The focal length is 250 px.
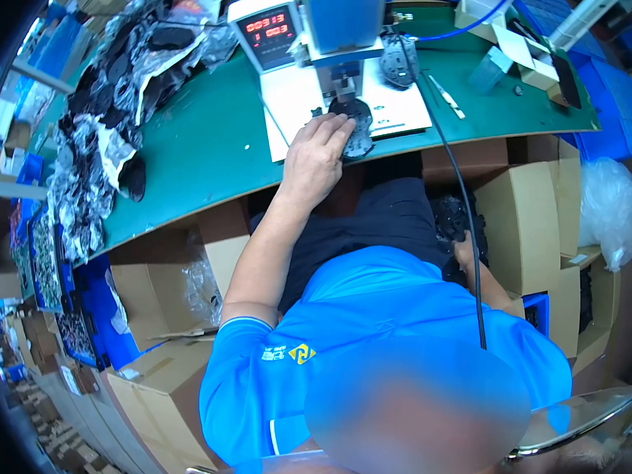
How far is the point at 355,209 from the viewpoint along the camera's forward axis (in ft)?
1.971

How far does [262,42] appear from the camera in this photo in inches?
13.57

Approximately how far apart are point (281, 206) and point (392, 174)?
1.266 feet

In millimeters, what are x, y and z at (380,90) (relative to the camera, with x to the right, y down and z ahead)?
(113, -276, 404)

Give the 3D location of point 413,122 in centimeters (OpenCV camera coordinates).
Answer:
(17.4, -21.4, 40.8)

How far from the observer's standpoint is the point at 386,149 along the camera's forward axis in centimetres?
43.6

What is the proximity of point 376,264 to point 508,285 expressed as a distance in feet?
2.482

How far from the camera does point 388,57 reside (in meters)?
0.367

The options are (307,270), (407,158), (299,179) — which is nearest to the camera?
(299,179)

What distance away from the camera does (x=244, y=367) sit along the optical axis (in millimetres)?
254

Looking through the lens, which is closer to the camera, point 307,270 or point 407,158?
point 307,270

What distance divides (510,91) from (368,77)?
1.166 ft

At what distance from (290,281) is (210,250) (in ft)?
1.365

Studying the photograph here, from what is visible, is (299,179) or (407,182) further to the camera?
(407,182)

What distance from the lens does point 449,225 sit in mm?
951

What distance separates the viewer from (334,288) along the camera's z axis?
1.298 feet

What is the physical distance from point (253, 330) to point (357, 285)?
170 millimetres

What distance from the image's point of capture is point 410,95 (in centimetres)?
40.4

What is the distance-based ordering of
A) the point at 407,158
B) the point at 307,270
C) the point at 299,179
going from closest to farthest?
the point at 299,179 < the point at 307,270 < the point at 407,158

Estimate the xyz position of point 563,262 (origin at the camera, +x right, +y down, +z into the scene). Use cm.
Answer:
(91.3, 10.1, 59.7)

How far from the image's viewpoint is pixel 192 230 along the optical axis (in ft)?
4.126

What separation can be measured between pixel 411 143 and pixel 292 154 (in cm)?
22.3
